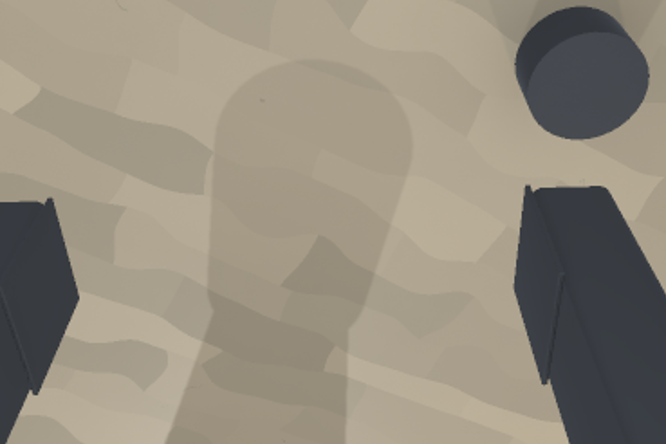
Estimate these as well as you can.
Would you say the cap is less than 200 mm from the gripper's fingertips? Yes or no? Yes
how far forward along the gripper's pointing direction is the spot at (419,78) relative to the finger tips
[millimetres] Approx. 112 mm
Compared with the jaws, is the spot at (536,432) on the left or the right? Right
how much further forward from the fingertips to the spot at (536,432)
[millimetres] Approx. 117 mm
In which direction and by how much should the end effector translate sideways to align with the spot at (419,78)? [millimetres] Right by 32 mm
